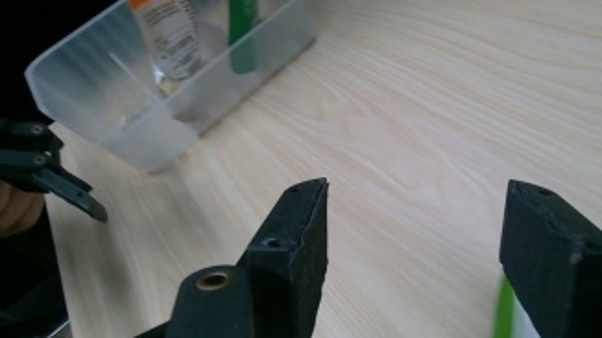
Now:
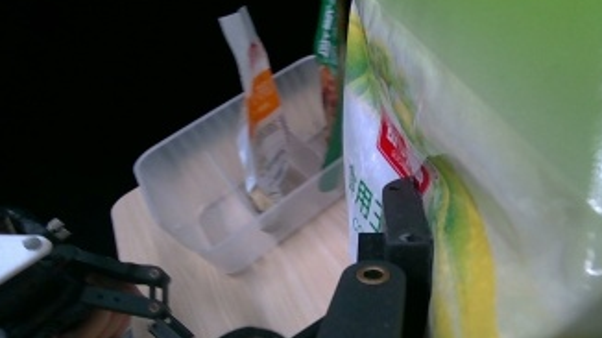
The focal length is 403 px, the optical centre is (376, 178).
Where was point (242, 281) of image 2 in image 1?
[165, 178]
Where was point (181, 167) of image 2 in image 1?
[88, 74]
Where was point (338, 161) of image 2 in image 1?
[249, 35]
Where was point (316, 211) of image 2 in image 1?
[236, 98]
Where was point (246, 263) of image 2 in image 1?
[166, 158]
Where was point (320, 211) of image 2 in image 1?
[241, 99]
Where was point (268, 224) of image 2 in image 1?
[180, 110]
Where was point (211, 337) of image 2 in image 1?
[133, 231]
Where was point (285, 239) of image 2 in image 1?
[206, 130]
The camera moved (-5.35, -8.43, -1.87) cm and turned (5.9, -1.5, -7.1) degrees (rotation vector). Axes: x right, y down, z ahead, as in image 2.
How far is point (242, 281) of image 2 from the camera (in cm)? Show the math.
Match in image 1: (165, 178)
Lens distortion: small
With the camera's turn undone = (165, 178) rotated by (-5.9, 1.5, 7.1) degrees = (177, 194)
Parallax in y = 194 − 281 = -87 px
Pixels from centre = 194 − 178 = 16 px
Depth = (focal length × move down − pixels from centre × move ahead) ÷ parallax = (403 × (-8.43) − 16 × (-1.87)) ÷ (-87) = (-3397.29 − (-29.92)) ÷ (-87) = -3367.37 ÷ (-87) = 38.7 cm
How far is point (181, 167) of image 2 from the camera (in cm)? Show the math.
Match in image 1: (88, 74)
Lens distortion: small
With the camera's turn undone = (88, 74) rotated by (-5.9, 1.5, 7.1) degrees = (122, 86)
Parallax in y = 86 − 167 = -81 px
Pixels from centre = 86 − 178 = -92 px
Depth = (focal length × move down − pixels from centre × move ahead) ÷ parallax = (403 × (-8.43) − (-92) × (-1.87)) ÷ (-81) = (-3397.29 − 172.04) ÷ (-81) = -3569.33 ÷ (-81) = 44.1 cm
